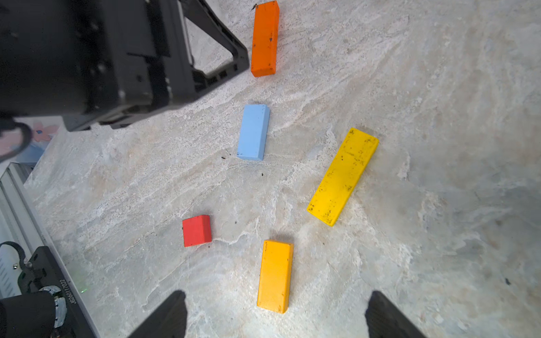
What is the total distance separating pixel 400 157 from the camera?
0.719ft

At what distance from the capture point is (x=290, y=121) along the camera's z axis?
0.270m

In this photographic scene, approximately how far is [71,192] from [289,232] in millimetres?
375

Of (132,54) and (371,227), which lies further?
(371,227)

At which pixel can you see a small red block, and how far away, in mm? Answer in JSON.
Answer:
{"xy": [197, 229], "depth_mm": 270}

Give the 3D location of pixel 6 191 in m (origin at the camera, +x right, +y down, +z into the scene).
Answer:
(-0.506, 0.041, 0.460)

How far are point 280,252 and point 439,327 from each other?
14.4cm

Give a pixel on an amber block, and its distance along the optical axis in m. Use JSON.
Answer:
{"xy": [275, 275], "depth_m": 0.226}

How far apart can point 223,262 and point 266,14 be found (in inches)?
11.35

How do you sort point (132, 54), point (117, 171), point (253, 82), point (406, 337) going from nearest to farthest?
point (406, 337) → point (132, 54) → point (253, 82) → point (117, 171)

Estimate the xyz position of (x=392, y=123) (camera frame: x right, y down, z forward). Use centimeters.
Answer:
(12.3, -4.3, 22.8)

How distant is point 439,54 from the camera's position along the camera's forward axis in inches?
8.85

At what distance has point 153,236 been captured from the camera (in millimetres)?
309

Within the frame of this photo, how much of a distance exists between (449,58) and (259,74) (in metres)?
0.204

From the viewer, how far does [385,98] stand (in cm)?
23.6

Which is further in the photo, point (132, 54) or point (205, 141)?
point (205, 141)

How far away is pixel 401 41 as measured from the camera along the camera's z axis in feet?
0.789

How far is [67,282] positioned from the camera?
0.350 m

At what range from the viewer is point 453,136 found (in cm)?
20.7
